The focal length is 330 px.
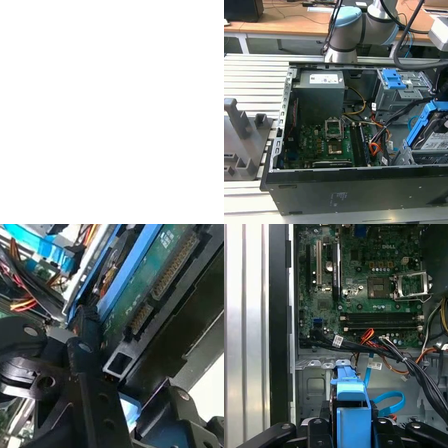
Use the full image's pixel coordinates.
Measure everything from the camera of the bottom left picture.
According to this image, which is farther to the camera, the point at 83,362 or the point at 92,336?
the point at 92,336

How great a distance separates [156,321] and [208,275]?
0.077 ft

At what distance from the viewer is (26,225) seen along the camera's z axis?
34.0 cm

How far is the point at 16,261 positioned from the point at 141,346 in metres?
0.200

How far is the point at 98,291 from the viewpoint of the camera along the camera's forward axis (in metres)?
0.175

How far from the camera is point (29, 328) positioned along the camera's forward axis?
4.35 inches

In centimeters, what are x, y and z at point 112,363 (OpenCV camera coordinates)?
(0.0, 1.1, 12.9)

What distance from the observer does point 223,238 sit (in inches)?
4.33

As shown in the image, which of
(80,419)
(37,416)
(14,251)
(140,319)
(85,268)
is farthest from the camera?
(14,251)

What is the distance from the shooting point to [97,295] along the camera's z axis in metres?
0.174

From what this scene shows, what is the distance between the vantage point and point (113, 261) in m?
0.173

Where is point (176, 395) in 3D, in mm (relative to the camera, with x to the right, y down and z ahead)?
(23, 22, 119)

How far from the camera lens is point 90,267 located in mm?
204

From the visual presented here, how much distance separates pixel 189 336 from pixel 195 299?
0.014 meters

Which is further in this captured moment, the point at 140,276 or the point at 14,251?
the point at 14,251

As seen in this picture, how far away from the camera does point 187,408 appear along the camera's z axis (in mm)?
114
